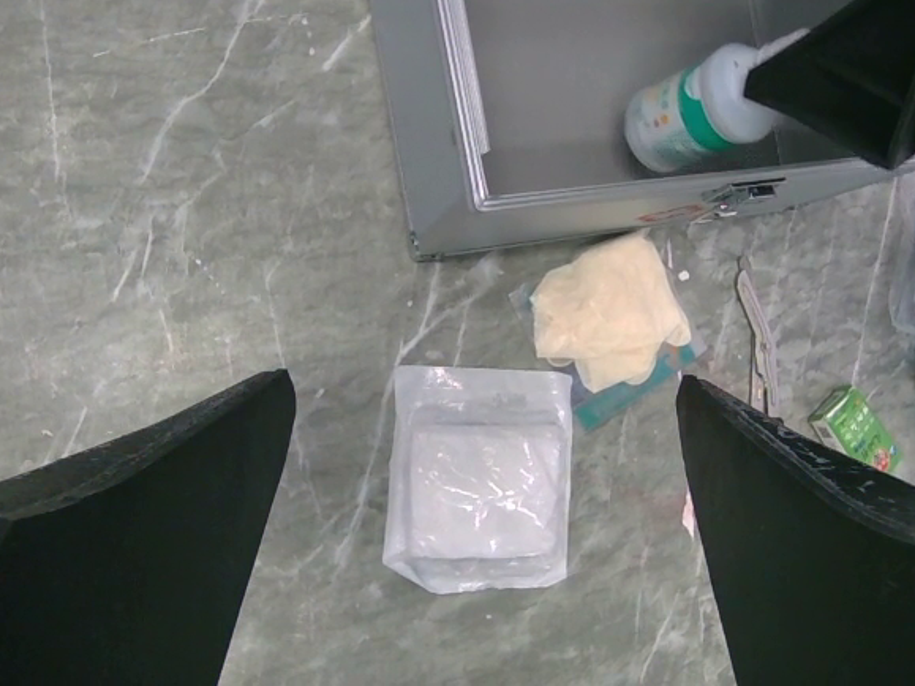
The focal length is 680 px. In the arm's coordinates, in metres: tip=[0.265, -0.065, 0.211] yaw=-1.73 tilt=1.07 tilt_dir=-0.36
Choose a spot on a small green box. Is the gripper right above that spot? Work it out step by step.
Small green box: pixel (854, 425)
Going straight down, the gripper lands at: (359, 402)
Offset right in the picture ≈ 0.296 m
Offset up in the picture ≈ -0.011 m
Picture right, in the arm's axes = (cos(yaw), sin(yaw)) = (cos(-1.73), sin(-1.73)) = (-0.159, -0.987)
Picture up, in the arm's axes = (-sin(yaw), cos(yaw)) = (0.987, -0.159)
Move = offset right * picture right + offset up * picture up = 0.296 * (-0.159, -0.987) + (-0.011) * (0.987, -0.159) = (-0.058, -0.290) m
Goal = tip + move = (0.265, -0.065) + (-0.058, -0.290) = (0.207, -0.355) m
Distance to move = sqrt((-0.058)^2 + (-0.290)^2) = 0.296 m
Lined up (within 0.02 m)? 0.296 >= 0.02, so no
